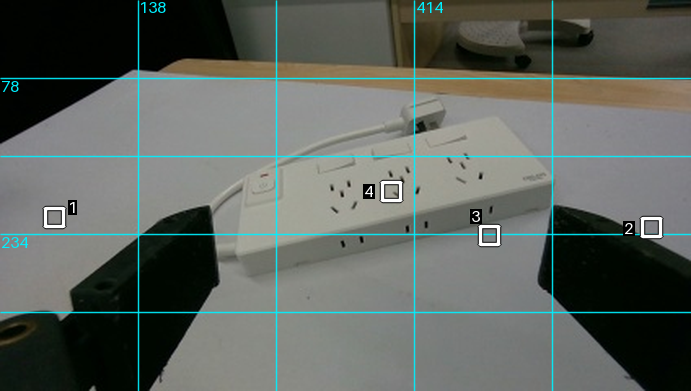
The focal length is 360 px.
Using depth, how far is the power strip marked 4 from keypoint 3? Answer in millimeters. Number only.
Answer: 71
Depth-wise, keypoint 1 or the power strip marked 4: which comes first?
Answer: power strip marked 4
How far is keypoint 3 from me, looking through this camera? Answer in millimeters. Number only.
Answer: 234
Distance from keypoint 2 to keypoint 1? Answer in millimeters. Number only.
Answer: 490
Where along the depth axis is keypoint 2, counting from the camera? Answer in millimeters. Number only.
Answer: 215
